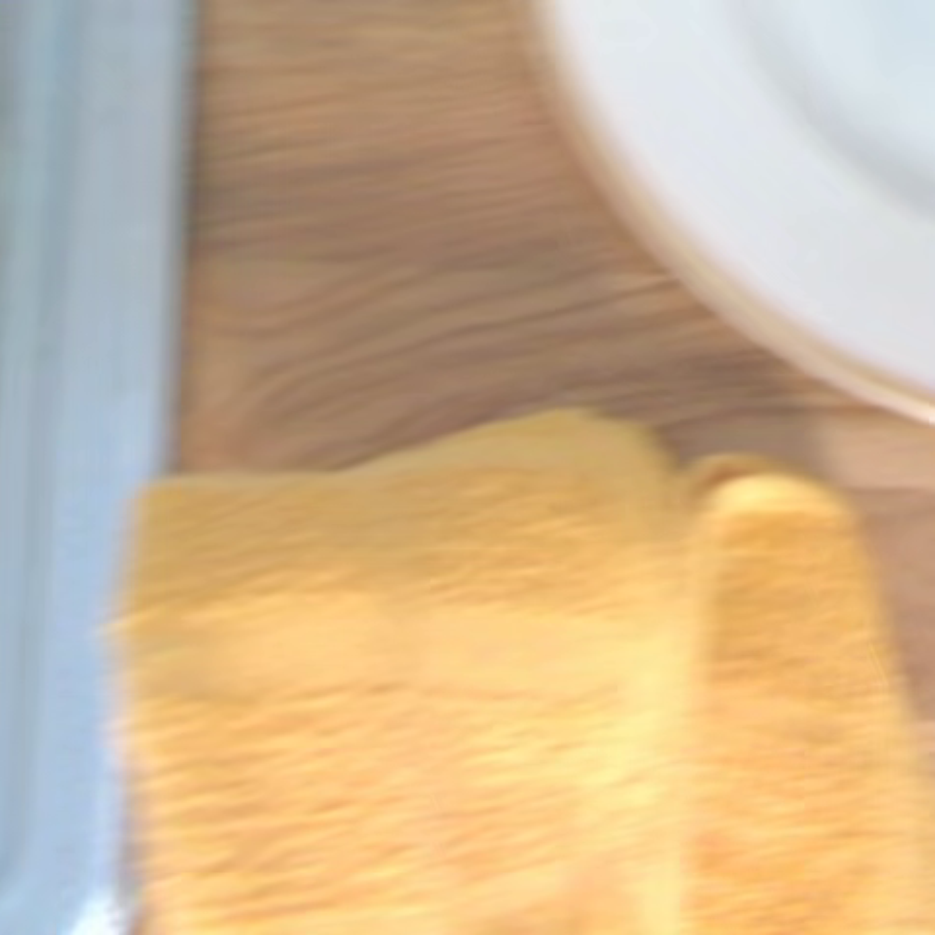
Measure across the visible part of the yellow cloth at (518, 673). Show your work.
Actual size ≈ 14.8 cm
Endpoints: (127, 673), (891, 673)
Size in pixels = 891 − 127 = 764 px
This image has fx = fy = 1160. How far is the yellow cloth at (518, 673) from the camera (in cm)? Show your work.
Distance from the camera = focal length × actual size / size in pixels = 1160 × 14.8 / 764 = 22.5 cm
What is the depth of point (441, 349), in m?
0.275
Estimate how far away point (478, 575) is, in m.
0.203
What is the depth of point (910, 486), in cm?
26.8
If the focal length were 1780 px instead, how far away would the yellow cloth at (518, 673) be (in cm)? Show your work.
Distance from the camera = focal length × actual size / size in pixels = 1780 × 14.8 / 764 = 34.5 cm
